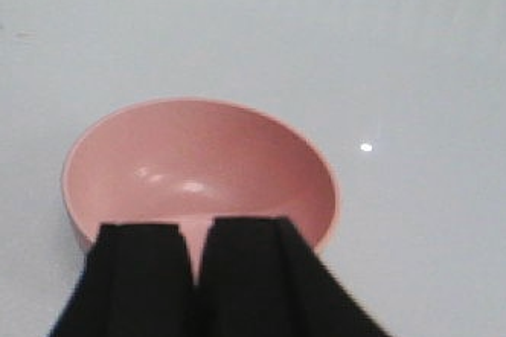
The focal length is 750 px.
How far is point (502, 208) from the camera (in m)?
0.46
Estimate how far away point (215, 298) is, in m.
0.10
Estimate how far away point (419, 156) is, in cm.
49.2
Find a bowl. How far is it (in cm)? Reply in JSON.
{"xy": [188, 162], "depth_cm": 42.5}
